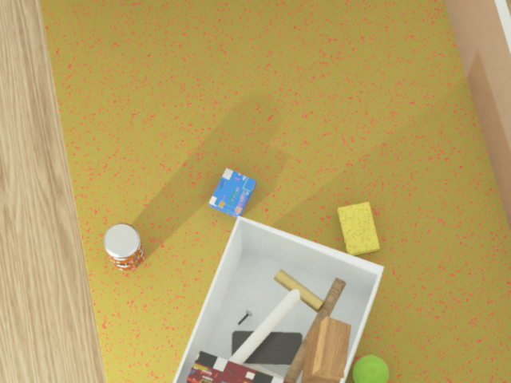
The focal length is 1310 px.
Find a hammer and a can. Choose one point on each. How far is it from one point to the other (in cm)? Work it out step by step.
Hammer: at (279, 313), depth ~ 256.3 cm
Can: at (124, 246), depth ~ 266.8 cm
Gap in the image plane ~ 33.7 cm
Depth gap = 266.8 - 256.3 = 10.5 cm
Straight-line distance = sqrt(gap in the image plane**2 + depth gap**2) = sqrt(33.7**2 + 10.5**2) = 35.3 cm
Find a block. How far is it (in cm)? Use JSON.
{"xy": [326, 352], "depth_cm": 247.5}
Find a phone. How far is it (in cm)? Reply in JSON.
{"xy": [270, 348], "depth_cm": 263.9}
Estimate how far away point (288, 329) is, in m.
2.717
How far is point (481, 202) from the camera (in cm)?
280.2
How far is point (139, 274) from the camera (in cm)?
276.3
